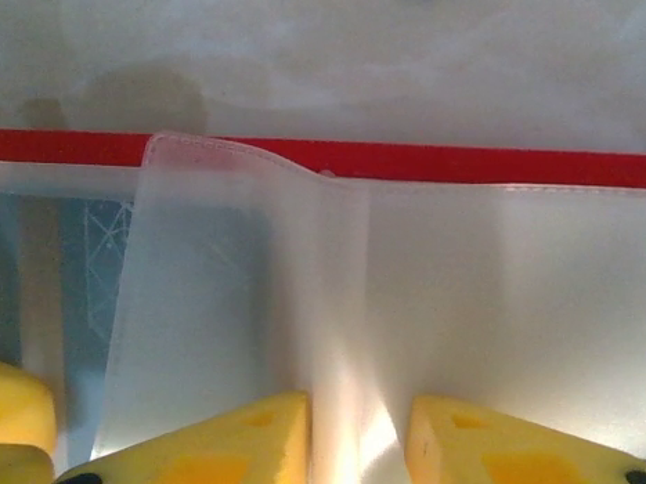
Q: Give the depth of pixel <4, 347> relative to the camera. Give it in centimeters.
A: 11.3
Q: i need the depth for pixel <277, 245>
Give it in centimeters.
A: 9.1
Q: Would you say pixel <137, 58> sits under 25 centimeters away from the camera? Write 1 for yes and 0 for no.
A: 1
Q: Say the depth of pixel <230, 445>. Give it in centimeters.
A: 7.4
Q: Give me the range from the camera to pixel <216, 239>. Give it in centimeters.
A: 9.5
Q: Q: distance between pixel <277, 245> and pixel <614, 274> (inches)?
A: 2.1
